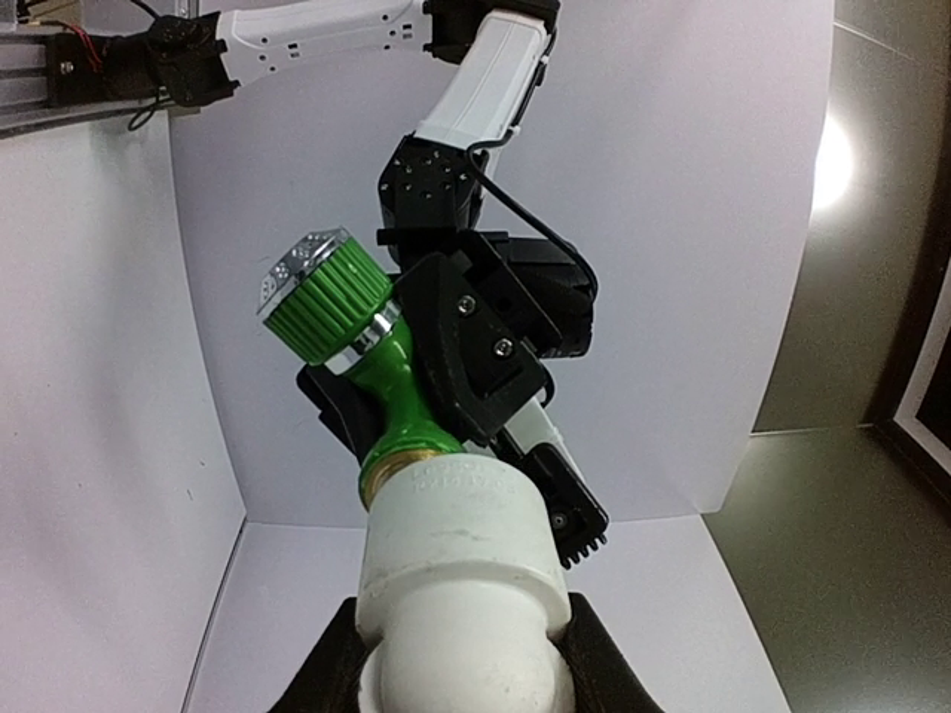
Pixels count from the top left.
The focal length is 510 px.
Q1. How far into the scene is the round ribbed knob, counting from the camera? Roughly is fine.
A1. about 5 inches

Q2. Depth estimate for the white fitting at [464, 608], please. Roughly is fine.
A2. about 3 inches

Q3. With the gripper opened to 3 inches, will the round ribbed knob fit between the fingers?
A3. yes

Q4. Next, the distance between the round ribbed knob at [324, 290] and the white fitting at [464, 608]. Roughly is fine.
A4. about 4 inches

